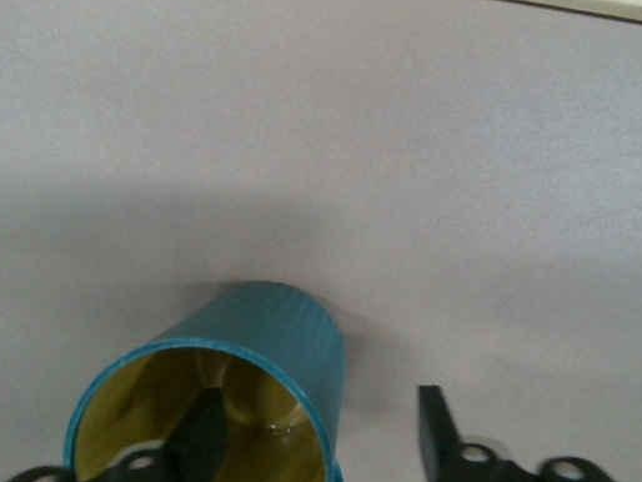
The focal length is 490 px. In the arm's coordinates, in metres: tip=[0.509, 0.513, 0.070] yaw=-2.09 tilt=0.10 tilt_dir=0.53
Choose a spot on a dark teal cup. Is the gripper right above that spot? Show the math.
Dark teal cup: pixel (262, 366)
Going straight down, the gripper lands at: (322, 401)
Offset right in the picture ≈ -0.013 m
Offset up in the picture ≈ 0.023 m
Picture right, in the arm's axes = (cos(yaw), sin(yaw)) = (cos(-2.09), sin(-2.09)) = (-0.496, -0.868)
Picture up, in the arm's axes = (-sin(yaw), cos(yaw)) = (0.868, -0.496)
Move = offset right × picture right + offset up × picture up = -0.013 × (-0.496, -0.868) + 0.023 × (0.868, -0.496) = (0.026, 0.000) m
New position = tip + move = (0.509, 0.513) + (0.026, 0.000) = (0.535, 0.513) m
Distance to move = √(0.026² + 0.000²) = 0.026 m
Lined up (within 0.02 m)? 0.026 ≥ 0.02, so no
